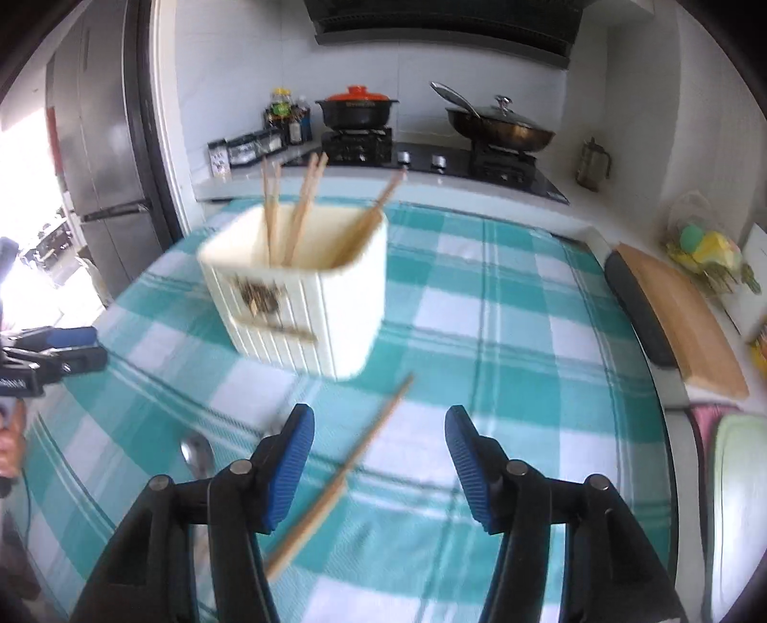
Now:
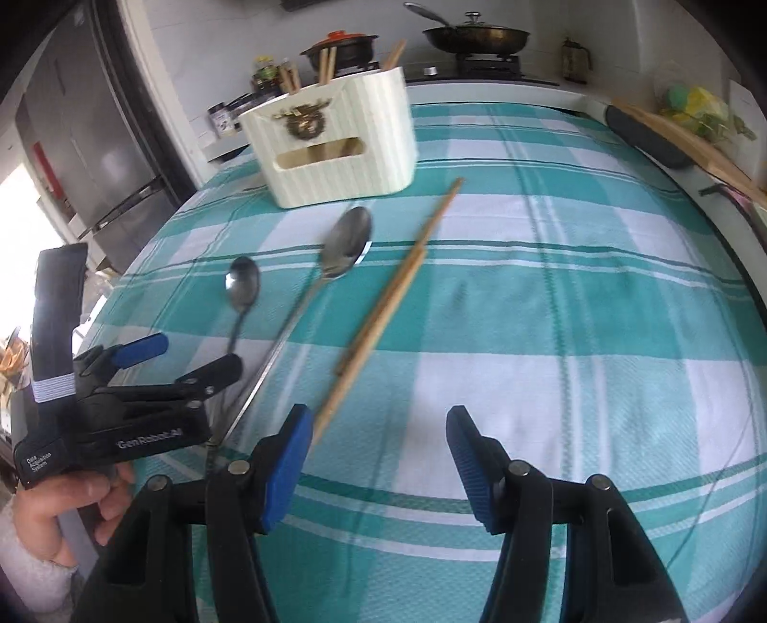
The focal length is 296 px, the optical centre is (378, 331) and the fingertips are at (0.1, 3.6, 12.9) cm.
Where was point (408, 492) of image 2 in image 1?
out of view
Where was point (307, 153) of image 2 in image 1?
[260, 322]
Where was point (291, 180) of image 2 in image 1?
[245, 334]
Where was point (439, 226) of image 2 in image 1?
[371, 448]
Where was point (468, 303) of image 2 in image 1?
[367, 544]
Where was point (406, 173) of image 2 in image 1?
[359, 355]
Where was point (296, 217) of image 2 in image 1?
[246, 374]
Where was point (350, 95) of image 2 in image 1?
[307, 293]
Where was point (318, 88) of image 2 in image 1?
[276, 270]
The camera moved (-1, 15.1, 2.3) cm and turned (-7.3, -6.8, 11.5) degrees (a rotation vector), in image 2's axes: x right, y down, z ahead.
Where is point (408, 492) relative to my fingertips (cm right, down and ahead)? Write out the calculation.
Match in image 1: out of view, so can't triangulate
Depth ~ 11.7 cm
Right of the camera ~ 1.4 cm
Down from the camera ~ 7.2 cm
From the fingertips = (right, down, depth) - fingertips = (1.4, 7.2, 11.7) - (0.1, 3.6, 12.9) = (1.3, 3.6, -1.2) cm
Would the fingertips close on that exact spot? no
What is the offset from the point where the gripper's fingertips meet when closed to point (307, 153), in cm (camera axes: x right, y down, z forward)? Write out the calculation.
Match in image 1: (260, 322)
Lens distortion: too large to triangulate
Depth ~ 24.2 cm
Right of the camera ~ -6.9 cm
Down from the camera ~ -17.2 cm
From the fingertips = (right, down, depth) - fingertips = (-6.9, -17.2, 24.2) - (0.1, 3.6, 12.9) = (-7.0, -20.8, 11.3) cm
Would the fingertips close on that exact spot? no
